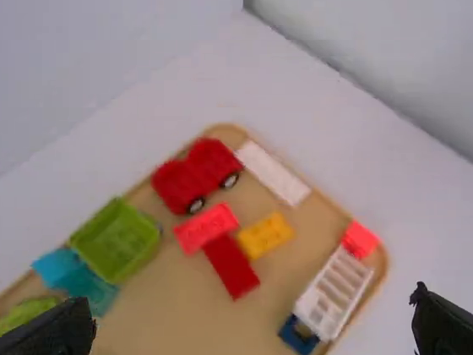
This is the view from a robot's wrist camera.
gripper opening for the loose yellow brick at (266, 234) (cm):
3
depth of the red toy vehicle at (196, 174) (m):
0.37
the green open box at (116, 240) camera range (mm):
339
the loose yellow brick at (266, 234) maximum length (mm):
54
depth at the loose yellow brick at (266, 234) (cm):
35
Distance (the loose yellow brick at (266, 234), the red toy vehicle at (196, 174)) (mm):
103
